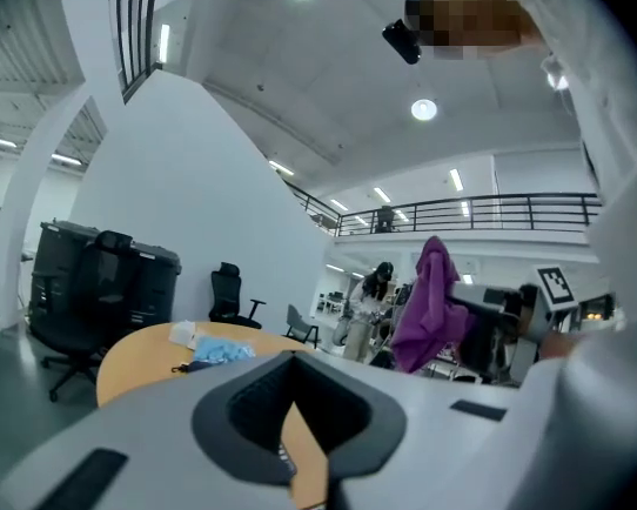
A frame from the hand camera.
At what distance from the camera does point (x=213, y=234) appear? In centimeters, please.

Approximately 210.1cm.

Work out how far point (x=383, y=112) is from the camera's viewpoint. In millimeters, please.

I'd estimate 4400mm.

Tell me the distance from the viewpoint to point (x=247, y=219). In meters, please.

2.458m from the camera.

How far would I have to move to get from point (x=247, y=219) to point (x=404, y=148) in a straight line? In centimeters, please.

They're about 520.4cm apart.

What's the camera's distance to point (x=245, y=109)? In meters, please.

Approximately 4.821m.

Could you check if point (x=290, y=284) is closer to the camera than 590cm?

Yes

